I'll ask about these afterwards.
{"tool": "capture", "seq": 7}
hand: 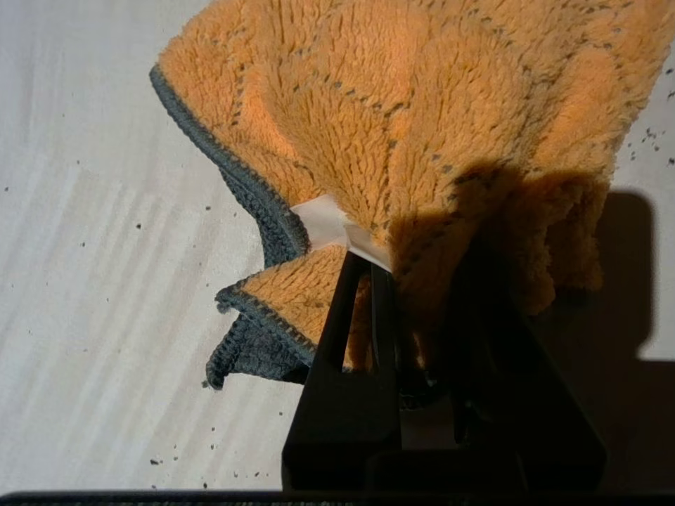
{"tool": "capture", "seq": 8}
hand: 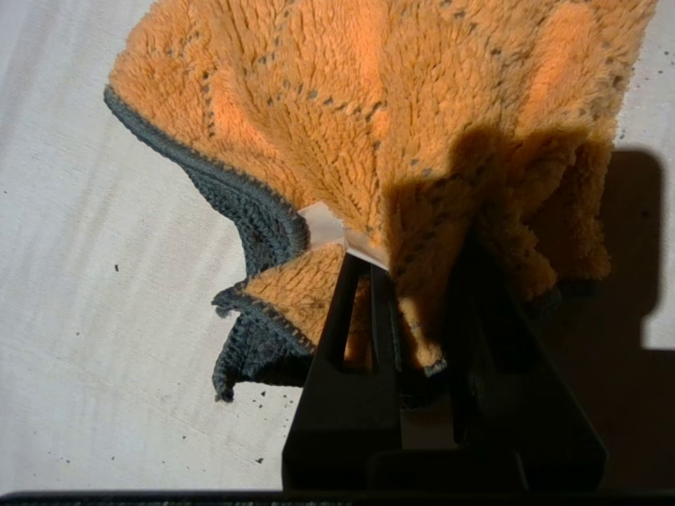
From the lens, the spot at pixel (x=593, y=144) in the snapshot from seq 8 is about 10.5 cm away.
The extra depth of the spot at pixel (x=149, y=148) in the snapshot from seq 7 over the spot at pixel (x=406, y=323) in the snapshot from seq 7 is 8.1 cm.
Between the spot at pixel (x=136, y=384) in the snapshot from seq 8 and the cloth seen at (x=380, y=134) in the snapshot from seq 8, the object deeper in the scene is the spot at pixel (x=136, y=384) in the snapshot from seq 8.
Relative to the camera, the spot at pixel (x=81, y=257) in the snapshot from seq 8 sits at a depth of 17.2 cm.
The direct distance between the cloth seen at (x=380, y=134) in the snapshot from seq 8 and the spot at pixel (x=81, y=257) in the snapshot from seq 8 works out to 12.3 cm.
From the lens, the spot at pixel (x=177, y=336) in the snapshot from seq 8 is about 16.4 cm away.
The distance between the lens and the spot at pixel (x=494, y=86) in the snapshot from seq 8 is 10.0 cm.
